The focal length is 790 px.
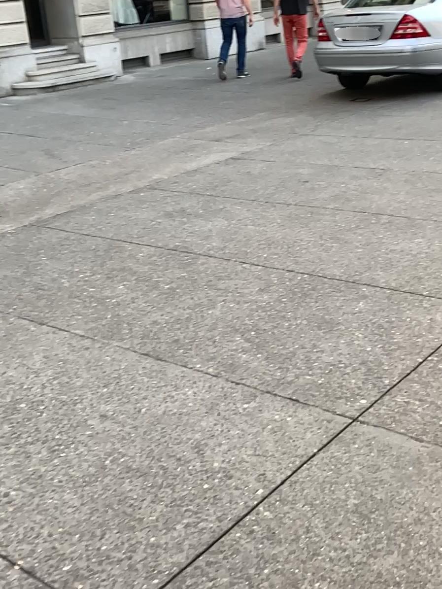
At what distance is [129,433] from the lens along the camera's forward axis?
2.79 meters

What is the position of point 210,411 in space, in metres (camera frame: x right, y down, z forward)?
(-0.04, 0.42, 2.87)

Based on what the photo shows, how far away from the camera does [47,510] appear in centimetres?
241

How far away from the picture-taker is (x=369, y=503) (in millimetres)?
2295

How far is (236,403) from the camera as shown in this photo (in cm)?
290

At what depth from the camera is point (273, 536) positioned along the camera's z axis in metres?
2.20

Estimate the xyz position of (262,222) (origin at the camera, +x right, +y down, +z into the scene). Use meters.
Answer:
(0.26, -0.46, 4.98)

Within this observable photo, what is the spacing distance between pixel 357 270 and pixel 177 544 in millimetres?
2171

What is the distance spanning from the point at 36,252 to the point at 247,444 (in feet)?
8.53

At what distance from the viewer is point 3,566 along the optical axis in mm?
2194

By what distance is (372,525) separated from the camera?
2204 millimetres

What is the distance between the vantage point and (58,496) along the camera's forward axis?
2476mm

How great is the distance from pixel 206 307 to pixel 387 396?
1.20 metres

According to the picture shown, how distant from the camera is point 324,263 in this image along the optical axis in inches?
165

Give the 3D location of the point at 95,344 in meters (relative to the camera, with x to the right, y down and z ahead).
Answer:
(-0.55, 0.22, 3.50)
